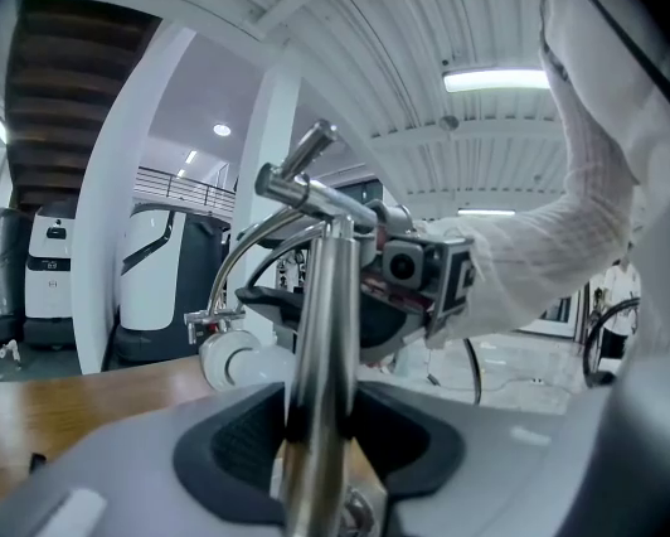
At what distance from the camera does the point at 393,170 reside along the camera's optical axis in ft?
9.150

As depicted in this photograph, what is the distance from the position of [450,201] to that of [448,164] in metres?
1.139

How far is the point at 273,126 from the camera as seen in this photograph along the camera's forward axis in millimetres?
1009

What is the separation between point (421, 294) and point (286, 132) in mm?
1361

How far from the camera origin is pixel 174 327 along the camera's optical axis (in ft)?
2.892

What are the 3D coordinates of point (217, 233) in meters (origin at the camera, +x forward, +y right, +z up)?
(1.155, -0.798, 0.255)

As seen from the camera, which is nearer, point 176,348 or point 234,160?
point 176,348

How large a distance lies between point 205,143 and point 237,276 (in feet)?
19.311

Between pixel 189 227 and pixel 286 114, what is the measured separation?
97.8cm

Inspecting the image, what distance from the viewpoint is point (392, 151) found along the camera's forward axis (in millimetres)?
2420

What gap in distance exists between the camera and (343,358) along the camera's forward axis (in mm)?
73

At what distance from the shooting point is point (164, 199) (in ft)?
13.057

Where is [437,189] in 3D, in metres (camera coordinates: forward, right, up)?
(3.198, 1.866, 1.448)

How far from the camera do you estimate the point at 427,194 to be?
340.0cm

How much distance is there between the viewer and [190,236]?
100.4 cm

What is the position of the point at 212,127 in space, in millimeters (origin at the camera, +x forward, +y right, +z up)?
(3751, -3006, 3717)

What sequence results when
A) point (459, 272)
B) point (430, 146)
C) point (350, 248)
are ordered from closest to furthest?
1. point (350, 248)
2. point (459, 272)
3. point (430, 146)

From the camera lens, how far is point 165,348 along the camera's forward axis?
820 mm

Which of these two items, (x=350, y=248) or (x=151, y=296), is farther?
(x=151, y=296)

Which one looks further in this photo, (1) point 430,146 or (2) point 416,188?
(2) point 416,188

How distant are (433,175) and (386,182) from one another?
0.792 m

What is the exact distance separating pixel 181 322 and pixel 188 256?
0.417m

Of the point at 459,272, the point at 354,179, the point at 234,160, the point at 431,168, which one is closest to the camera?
the point at 459,272
